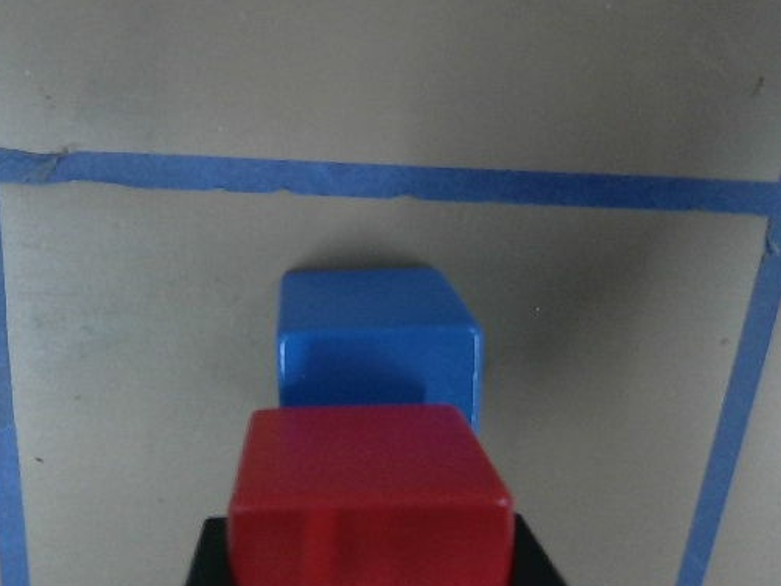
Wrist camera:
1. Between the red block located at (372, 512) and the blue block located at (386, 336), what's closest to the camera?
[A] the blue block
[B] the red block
[B]
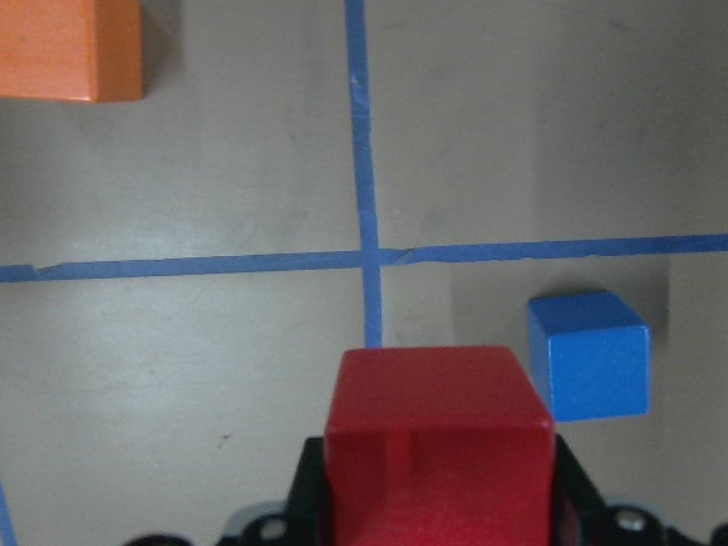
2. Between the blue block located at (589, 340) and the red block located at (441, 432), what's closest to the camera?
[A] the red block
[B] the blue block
[A]
